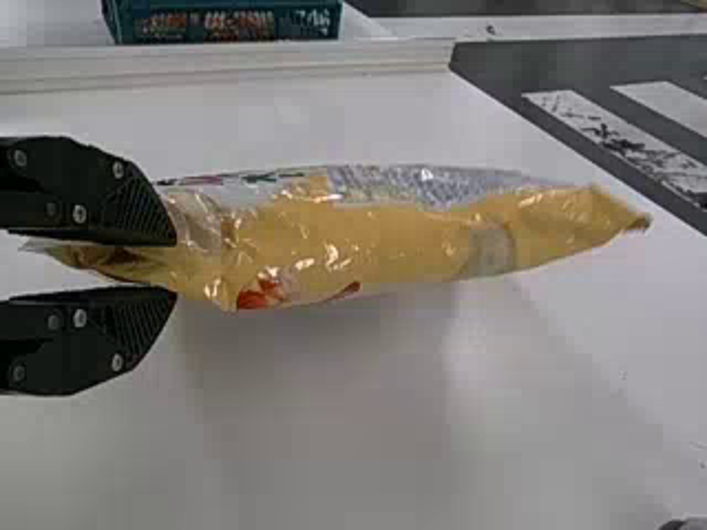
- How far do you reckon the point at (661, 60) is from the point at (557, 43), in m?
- Approximately 0.76 m.
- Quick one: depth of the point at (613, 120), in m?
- Depth: 2.67 m.
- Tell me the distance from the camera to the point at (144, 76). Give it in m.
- The depth is 0.54 m.
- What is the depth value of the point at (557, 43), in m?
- Somewhere near 3.68 m.
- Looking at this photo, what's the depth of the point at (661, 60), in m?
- That's 3.65 m.
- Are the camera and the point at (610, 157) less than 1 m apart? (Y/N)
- N
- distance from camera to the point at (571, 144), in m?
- Depth: 2.36 m.
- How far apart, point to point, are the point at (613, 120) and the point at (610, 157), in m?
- That's roughly 0.49 m.
